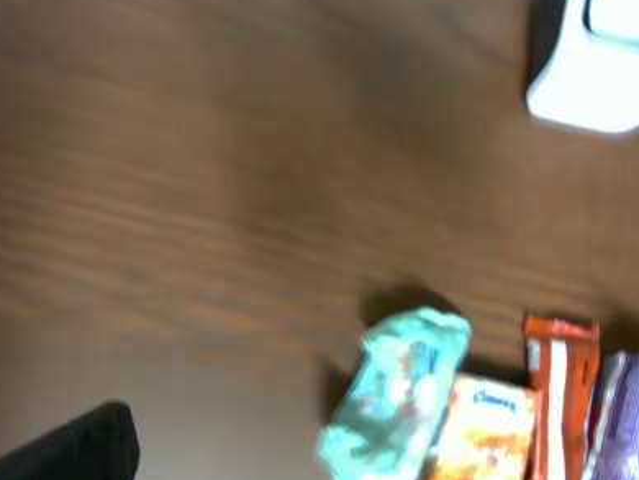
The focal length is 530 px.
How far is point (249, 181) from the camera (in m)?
0.324
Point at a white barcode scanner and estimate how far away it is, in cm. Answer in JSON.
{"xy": [608, 67], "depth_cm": 32.4}
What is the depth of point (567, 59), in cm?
32.1
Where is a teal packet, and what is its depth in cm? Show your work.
Location: (379, 433)
Endpoints: (348, 392), (435, 430)
Span in pixels = sqrt((435 - 348)**2 + (430 - 392)**2) = 95 px
Physical span ~ 5.1 cm
Distance from the camera = focal length * physical span / span in pixels = 530 * 5.1 / 95 = 28.5 cm
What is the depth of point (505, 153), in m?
0.368
